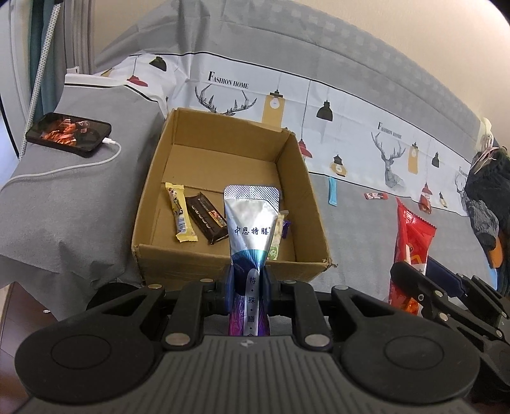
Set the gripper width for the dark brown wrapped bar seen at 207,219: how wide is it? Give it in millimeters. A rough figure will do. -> Approximately 47 mm
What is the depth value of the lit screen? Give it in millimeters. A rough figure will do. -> Approximately 279 mm
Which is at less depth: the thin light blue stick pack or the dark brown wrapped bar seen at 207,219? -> The dark brown wrapped bar
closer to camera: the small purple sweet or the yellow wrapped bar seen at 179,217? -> The yellow wrapped bar
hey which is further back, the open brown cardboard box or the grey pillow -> The open brown cardboard box
